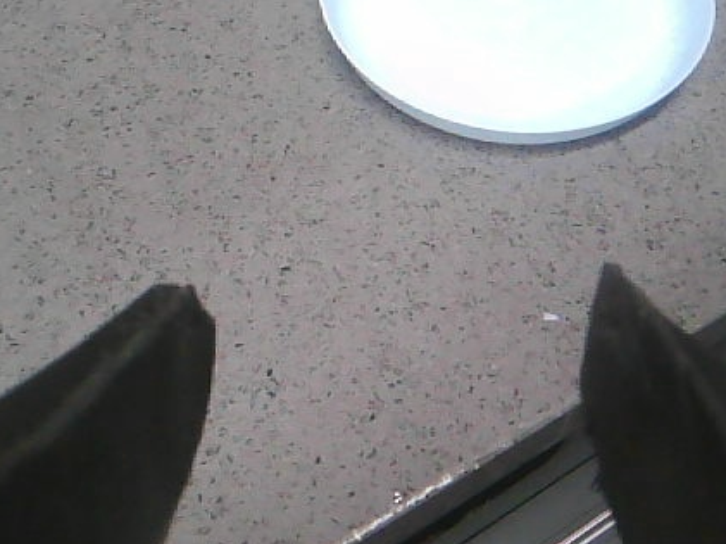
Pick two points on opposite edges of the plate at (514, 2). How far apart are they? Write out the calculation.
Physical size ≈ 17.9 cm
Opposite edges: (321, 4), (714, 4)
Size in pixels = 714 - 321 = 393 px
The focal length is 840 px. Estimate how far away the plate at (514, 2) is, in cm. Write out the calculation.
Distance = focal length * physical size / size in pixels = 840 * 17.9 / 393 = 38.3 cm
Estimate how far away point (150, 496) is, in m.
0.098
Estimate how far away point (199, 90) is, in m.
0.373
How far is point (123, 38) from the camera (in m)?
0.393
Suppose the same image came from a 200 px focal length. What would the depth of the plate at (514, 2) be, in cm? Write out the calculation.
Distance = focal length * physical size / size in pixels = 200 * 17.9 / 393 = 9.1 cm
